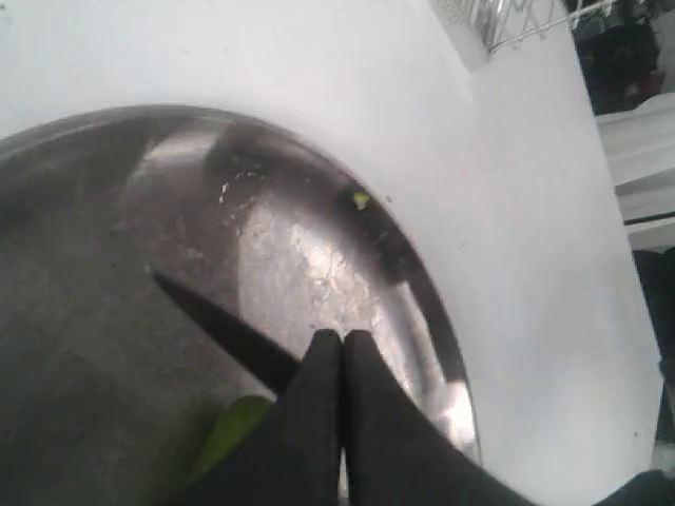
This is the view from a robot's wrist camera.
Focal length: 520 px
(1) I'm trying to tell which is farther from the camera, the tiny green scrap near (361, 197) or the dark blade near (220, 327).
Options: the tiny green scrap | the dark blade
Solution: the tiny green scrap
(2) how far apart the point at (343, 357) and the tiny green scrap near (361, 197)
Options: 4 cm | 2 cm | 14 cm | 8 cm
Solution: 14 cm
(3) I'm trying to figure out if the point at (226, 20) or the point at (553, 383) is closer to the camera. Which?
Options: the point at (226, 20) | the point at (553, 383)
Solution: the point at (226, 20)
(4) Kindly provide the distance between the dark blade near (220, 327) and the point at (29, 422).
Options: 9 cm | 6 cm
Solution: 6 cm
